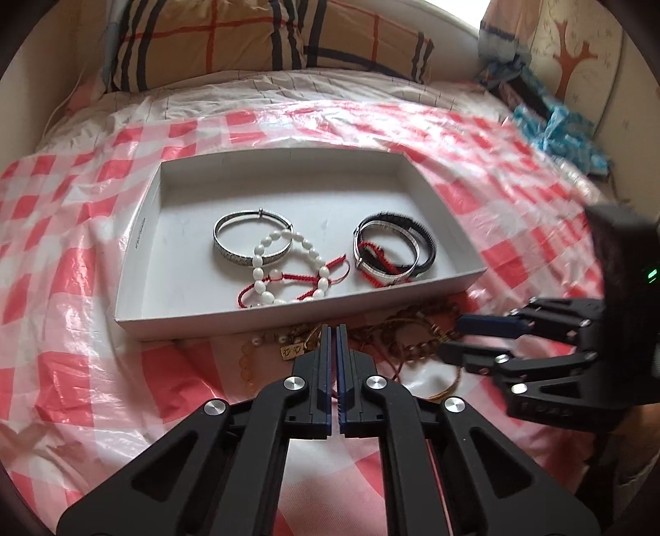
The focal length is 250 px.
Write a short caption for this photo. A robot gripper reaches toward bracelets in and around a white box on a bed covered with a checked plastic sheet.
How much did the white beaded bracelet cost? Can't tell from the photo.
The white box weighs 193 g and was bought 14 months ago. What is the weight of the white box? The white box weighs 193 g.
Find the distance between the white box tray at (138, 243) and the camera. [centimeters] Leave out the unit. 16.4
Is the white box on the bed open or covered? The white box is open at the top.
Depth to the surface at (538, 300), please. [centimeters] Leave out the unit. 15.6
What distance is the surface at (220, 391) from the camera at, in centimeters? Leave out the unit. 13.6
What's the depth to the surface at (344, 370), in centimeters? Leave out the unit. 8.8
